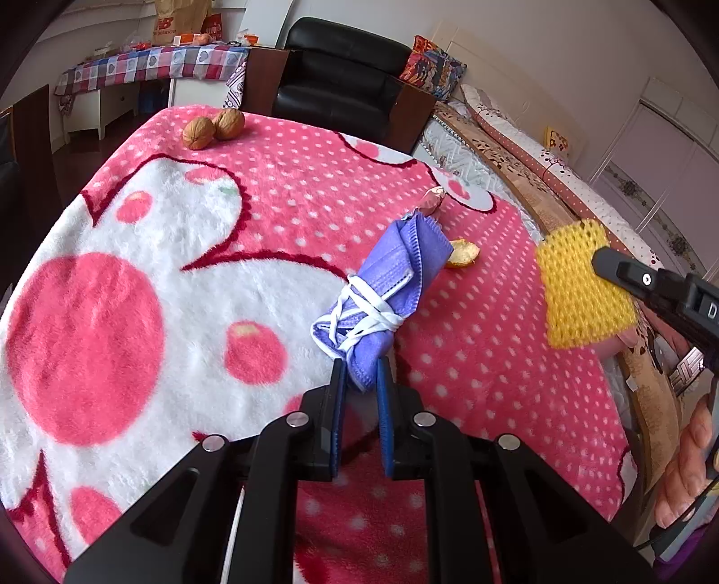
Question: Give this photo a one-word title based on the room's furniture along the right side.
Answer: Bedroom

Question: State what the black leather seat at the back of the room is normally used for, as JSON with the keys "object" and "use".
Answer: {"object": "black leather seat", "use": "sitting on"}

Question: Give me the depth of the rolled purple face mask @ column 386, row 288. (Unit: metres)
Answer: about 0.128 metres

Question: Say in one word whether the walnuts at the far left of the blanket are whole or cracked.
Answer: Whole

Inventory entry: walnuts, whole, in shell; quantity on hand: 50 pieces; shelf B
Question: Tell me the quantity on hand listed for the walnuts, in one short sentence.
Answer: The entry lists 50 pieces on hand.

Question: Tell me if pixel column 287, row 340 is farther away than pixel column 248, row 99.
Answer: no

